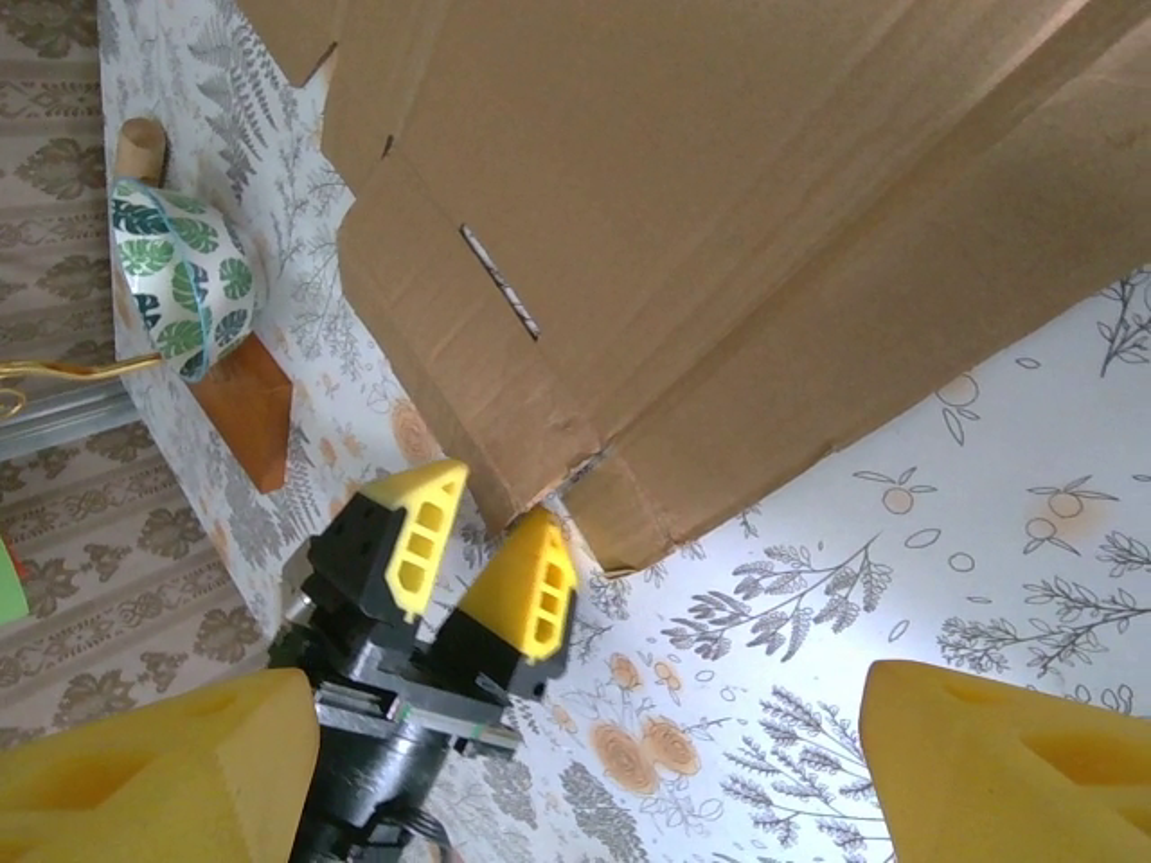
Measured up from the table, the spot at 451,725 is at 8.5 cm.
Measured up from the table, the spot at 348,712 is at 11.6 cm.
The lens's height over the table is 18.2 cm.
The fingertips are 13.3 cm off the table.
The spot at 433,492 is 5.9 cm above the table.
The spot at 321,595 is 10.1 cm above the table.
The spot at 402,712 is 10.0 cm above the table.
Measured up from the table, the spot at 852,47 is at 0.0 cm.
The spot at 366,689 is 10.7 cm above the table.
